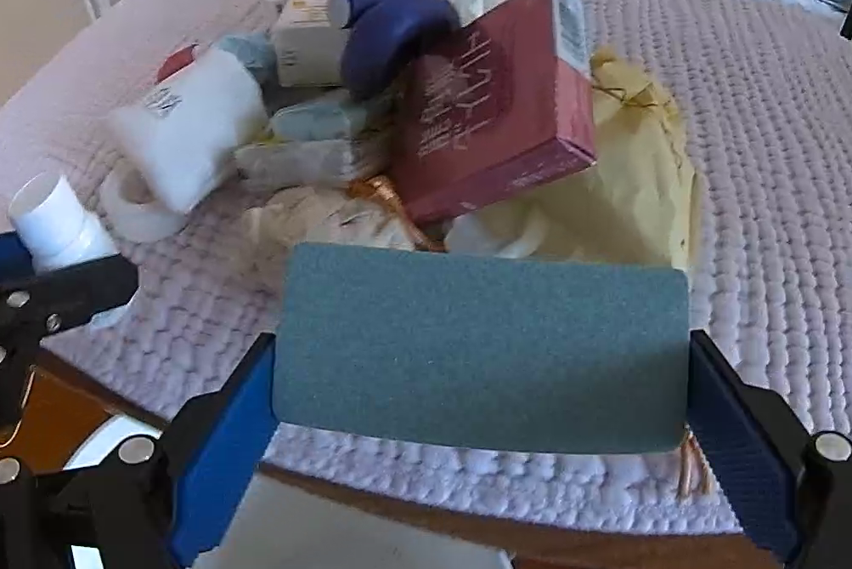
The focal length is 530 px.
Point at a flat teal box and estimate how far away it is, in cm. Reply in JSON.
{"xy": [482, 347], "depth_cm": 10.4}
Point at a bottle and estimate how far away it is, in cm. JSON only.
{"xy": [55, 219], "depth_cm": 12.2}
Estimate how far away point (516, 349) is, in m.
0.104
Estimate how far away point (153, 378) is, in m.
0.169
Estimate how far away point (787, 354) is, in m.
0.182
